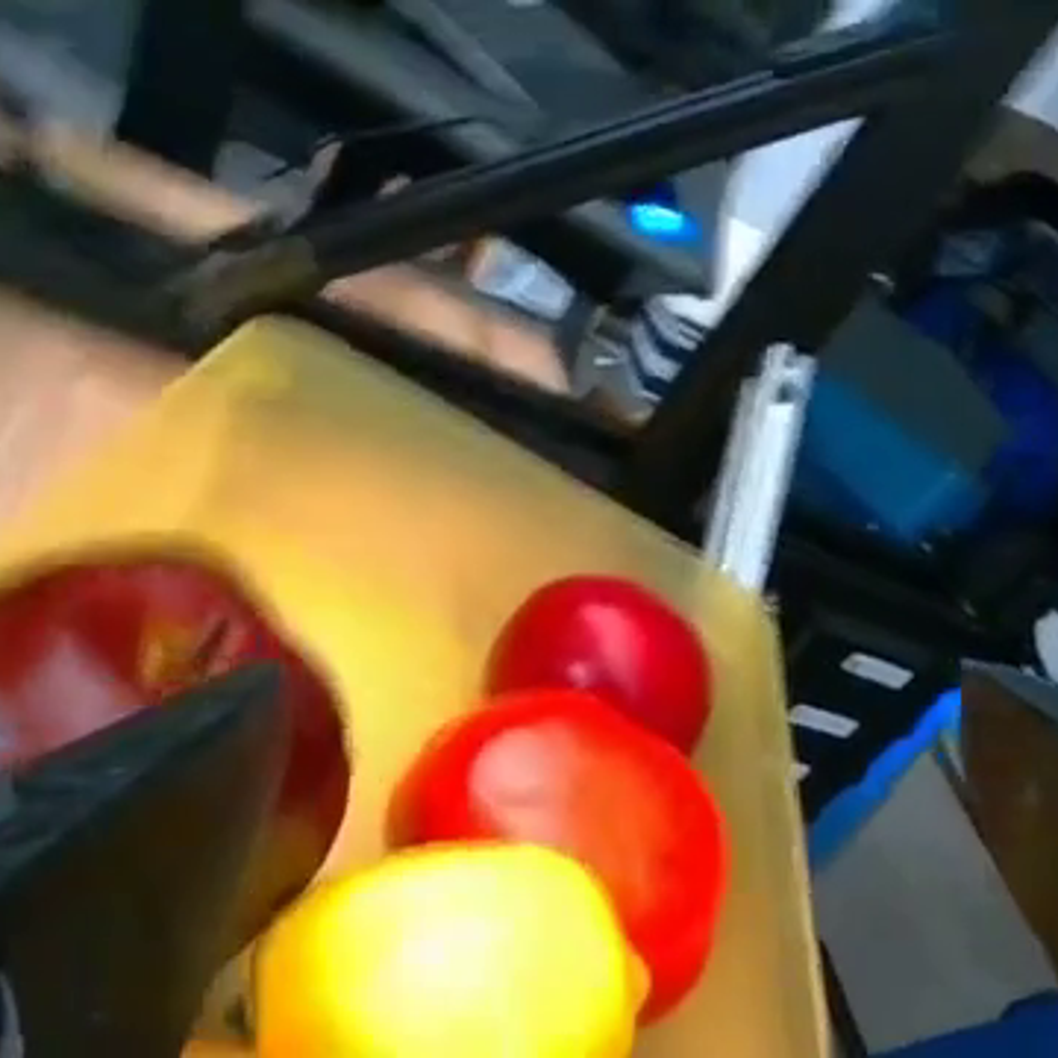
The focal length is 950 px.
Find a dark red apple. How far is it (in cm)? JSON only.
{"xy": [101, 674], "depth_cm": 14.3}
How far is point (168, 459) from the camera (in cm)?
26.4
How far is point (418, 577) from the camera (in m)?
0.318
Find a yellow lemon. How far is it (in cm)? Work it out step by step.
Position in the image: (451, 956)
Endpoints: (260, 949), (630, 949)
Size in pixels = 630 − 260 = 370 px
Actual size ≈ 6.3 cm
Depth = focal length × actual size ÷ size in pixels = 950 × 6.3 ÷ 370 = 16.2 cm
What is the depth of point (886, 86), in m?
0.330
